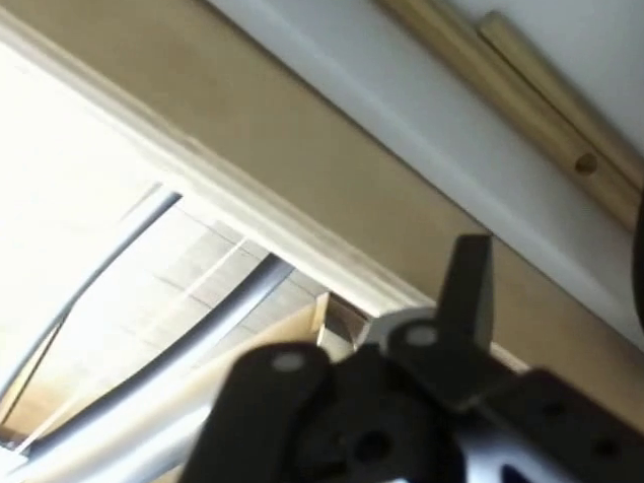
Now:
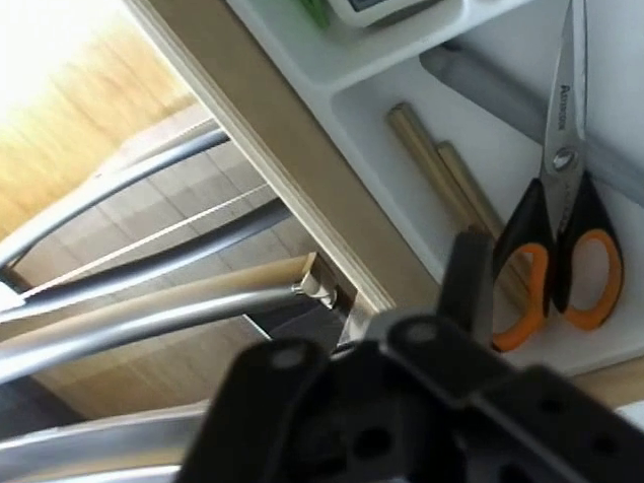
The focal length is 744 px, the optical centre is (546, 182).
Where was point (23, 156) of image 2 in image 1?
[12, 281]
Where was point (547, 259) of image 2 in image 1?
out of view
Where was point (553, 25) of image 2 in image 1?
out of view
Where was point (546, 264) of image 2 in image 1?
out of view
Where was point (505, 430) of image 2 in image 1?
on the gripper
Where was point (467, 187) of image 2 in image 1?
[554, 88]
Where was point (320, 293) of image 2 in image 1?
hidden
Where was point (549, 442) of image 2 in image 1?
on the gripper
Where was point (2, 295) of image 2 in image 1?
out of view
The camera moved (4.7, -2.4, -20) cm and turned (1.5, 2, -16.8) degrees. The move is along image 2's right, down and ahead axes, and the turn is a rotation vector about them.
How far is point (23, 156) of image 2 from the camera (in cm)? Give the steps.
In image 1: (12, 281)
Lens distortion: small
Without the rotation = (12, 281) rotated by (-1.5, -2, 16.8) degrees = (-38, 136)
Shift in x = -38 − 23 = -61 px
Pixels from centre = -38 − 546 = -584 px
Depth = (focal length × move right − pixels from centre × move ahead) / shift = (744 × 4.7 − (-584) × (-20)) / (-61) = (3496.8 − 11680) / (-61) = -8183.2 / (-61) = 134.2 cm
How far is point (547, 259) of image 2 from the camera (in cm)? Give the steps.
In image 1: out of view, so can't triangulate
Estimated depth ≈ 41.3 cm
